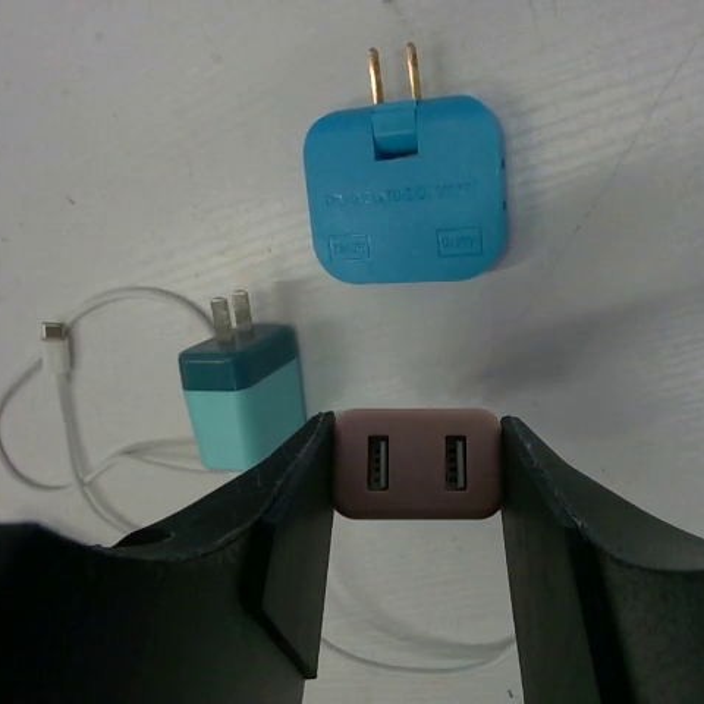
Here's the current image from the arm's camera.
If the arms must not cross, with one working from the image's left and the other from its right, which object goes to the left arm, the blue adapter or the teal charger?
The teal charger
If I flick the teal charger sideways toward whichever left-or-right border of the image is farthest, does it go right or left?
Right
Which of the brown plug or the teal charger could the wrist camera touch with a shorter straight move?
The brown plug
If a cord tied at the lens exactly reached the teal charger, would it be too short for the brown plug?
No
